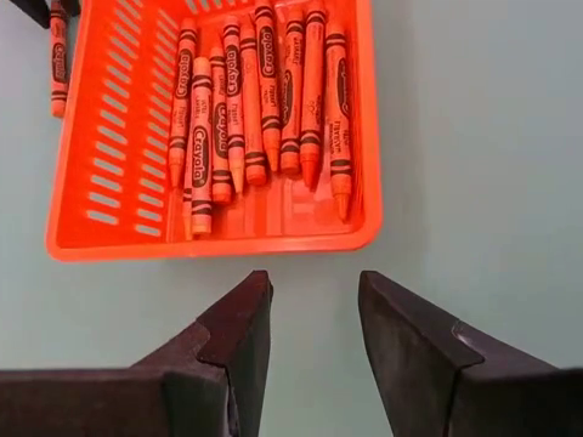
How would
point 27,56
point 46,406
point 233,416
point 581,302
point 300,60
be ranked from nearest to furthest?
point 46,406
point 233,416
point 581,302
point 300,60
point 27,56

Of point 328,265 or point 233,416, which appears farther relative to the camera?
point 328,265

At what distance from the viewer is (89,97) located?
150mm

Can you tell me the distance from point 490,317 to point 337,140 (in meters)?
0.087

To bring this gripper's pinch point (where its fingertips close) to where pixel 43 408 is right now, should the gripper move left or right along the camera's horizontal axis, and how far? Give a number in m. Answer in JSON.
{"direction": "left", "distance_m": 0.029}

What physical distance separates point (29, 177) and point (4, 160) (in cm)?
2.6

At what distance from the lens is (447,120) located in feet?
0.531

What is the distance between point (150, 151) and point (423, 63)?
127 millimetres

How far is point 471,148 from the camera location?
15.7 centimetres

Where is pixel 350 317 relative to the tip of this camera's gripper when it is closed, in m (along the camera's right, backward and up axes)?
(0.017, -0.044, -0.019)

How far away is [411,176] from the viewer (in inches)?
6.32

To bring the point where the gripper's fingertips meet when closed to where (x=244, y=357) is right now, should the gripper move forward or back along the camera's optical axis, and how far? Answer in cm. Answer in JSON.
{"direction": "back", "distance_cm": 4.1}

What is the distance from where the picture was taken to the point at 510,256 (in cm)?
14.4

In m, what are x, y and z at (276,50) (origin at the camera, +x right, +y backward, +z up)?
(-0.007, -0.187, 0.080)

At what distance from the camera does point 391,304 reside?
0.083 m

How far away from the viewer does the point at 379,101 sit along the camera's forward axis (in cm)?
17.2

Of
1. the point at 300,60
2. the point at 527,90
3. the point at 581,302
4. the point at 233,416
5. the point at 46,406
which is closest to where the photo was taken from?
the point at 46,406

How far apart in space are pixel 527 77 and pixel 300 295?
0.411ft

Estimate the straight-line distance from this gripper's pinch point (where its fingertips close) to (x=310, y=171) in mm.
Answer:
68

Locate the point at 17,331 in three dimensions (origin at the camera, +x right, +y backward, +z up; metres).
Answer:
(-0.141, -0.196, -0.059)

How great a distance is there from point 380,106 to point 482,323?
96 mm

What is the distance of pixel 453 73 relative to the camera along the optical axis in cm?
16.6

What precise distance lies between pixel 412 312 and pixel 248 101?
131mm

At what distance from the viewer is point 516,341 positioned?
0.451ft

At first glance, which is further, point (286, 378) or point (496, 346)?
point (286, 378)

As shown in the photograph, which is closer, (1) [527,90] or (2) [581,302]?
(2) [581,302]

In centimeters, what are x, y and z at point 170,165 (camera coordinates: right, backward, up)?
(-5.7, -18.4, 2.5)
